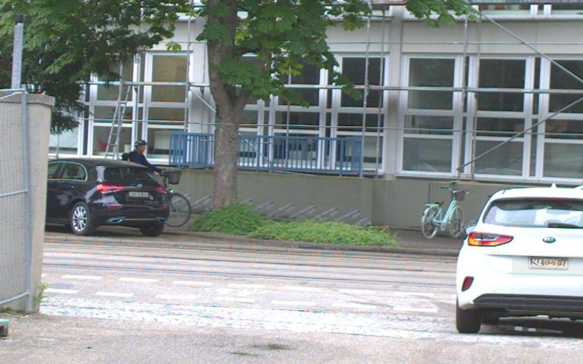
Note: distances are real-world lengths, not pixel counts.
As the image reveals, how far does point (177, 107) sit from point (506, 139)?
40.3 feet

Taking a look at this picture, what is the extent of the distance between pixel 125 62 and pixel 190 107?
39.2 ft

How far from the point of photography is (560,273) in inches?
711

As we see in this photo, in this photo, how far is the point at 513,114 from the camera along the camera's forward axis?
148ft

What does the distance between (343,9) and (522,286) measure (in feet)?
68.7

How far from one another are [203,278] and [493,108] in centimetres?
2155

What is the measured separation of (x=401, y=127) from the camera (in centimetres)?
4660

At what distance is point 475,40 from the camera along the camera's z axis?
45.6m

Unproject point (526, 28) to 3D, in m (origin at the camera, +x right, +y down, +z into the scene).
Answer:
(5.43, -3.53, 44.82)

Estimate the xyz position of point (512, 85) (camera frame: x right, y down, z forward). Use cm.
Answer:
(577, -252, 5067)

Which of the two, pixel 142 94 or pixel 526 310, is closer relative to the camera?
pixel 526 310

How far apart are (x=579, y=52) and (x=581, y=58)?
0.57 ft

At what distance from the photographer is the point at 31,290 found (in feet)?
55.8

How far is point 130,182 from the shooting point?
35.5 meters

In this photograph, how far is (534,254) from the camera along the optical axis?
18.1m

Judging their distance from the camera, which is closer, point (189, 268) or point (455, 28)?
point (189, 268)

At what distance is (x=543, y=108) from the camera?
1759 inches

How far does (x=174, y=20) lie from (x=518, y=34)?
835 cm

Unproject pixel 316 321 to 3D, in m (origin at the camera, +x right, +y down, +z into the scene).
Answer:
(0.25, 1.38, 19.13)

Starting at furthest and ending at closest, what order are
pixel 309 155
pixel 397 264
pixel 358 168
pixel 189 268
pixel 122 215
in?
pixel 309 155
pixel 358 168
pixel 122 215
pixel 397 264
pixel 189 268

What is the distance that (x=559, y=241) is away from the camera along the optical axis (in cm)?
1805

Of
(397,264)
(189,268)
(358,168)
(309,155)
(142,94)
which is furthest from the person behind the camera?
(142,94)

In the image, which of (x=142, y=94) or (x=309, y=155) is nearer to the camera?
(x=309, y=155)
